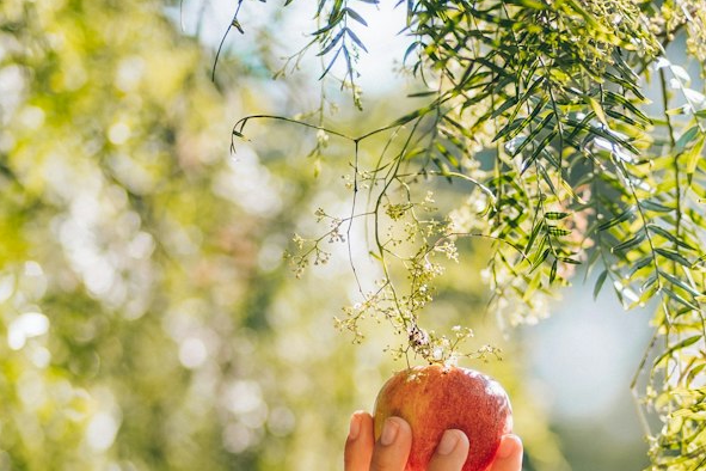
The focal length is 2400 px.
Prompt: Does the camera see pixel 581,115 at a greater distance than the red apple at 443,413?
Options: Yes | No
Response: No

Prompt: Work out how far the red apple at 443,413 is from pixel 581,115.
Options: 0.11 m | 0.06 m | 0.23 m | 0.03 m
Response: 0.23 m

